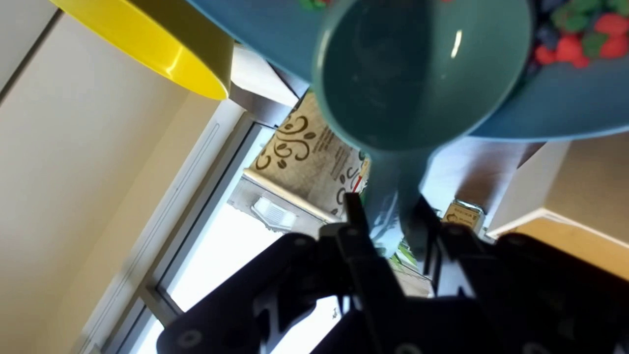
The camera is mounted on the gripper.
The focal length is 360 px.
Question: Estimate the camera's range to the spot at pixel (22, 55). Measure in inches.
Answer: Around 48.0 inches.

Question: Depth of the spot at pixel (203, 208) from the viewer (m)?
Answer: 1.644 meters or so.

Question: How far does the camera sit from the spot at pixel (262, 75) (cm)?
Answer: 42.1 centimeters, roughly.

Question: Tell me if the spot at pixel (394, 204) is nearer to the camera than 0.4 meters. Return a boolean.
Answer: true

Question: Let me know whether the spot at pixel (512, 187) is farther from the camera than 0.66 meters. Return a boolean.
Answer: false

